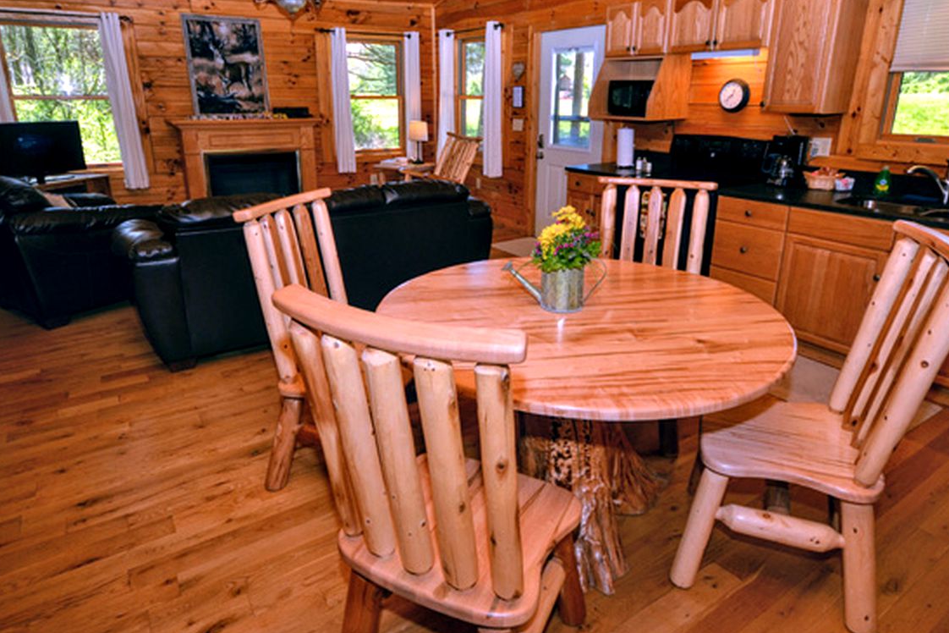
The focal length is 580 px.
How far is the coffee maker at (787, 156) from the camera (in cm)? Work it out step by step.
Edge pixels: (785, 135), (785, 186)
Actual size ≈ 31.6 cm
Size in the image = 186 - 135 = 51 px
Distance from the camera = focal length * actual size / size in the image = 580 * 31.6 / 51 = 359.4 cm
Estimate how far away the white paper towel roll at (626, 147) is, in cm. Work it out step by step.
Edge pixels: (625, 126), (625, 167)
Actual size ≈ 32.2 cm
Size in the image = 167 - 126 = 41 px
Distance from the camera = focal length * actual size / size in the image = 580 * 32.2 / 41 = 455.5 cm
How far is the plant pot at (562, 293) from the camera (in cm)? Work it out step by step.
Edge pixels: (562, 269), (562, 313)
Actual size ≈ 12.4 cm
Size in the image = 313 - 269 = 44 px
Distance from the camera = focal length * actual size / size in the image = 580 * 12.4 / 44 = 163.5 cm
